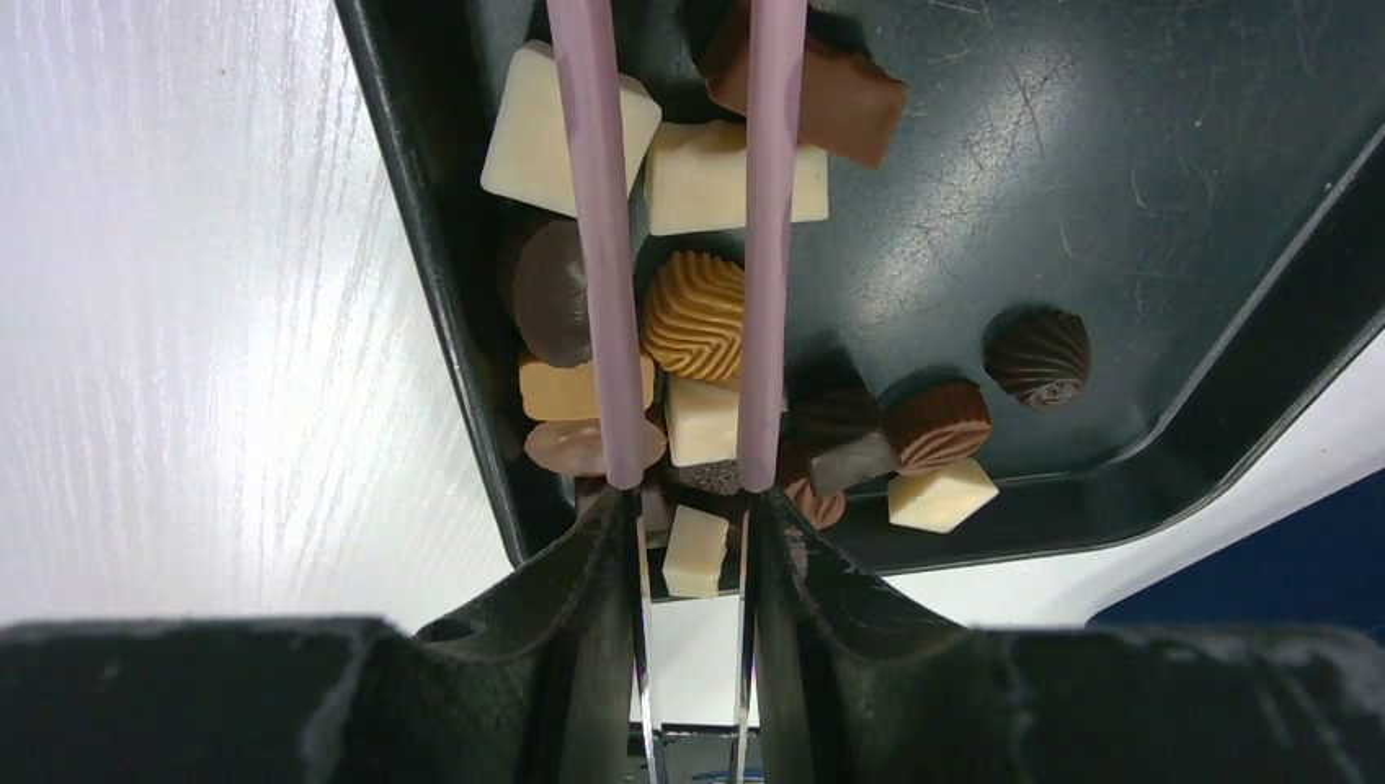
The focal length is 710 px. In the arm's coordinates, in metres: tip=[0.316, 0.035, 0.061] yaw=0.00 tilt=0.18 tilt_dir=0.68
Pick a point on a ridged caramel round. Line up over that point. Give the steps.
Ridged caramel round: pixel (694, 314)
Where the gripper would land: (675, 376)
Error right in the picture: about 0.005 m
Error up in the picture: about 0.019 m
Picture right, in the arm's axes = (cos(yaw), sin(yaw)) = (cos(0.00), sin(0.00)) = (1.000, 0.000)
Picture up, in the arm's axes = (-sin(yaw), cos(yaw)) = (0.000, 1.000)
Move = error right * picture right + error up * picture up = 0.005 * (1.000, 0.000) + 0.019 * (0.000, 1.000) = (0.005, 0.019) m
Target = tip + move = (0.316, 0.035) + (0.005, 0.019) = (0.321, 0.054) m
Distance to move = sqrt(0.005^2 + 0.019^2) = 0.01965 m
Lined up to begin with (within 0.02 m)? 0.01965 < 0.02, so yes
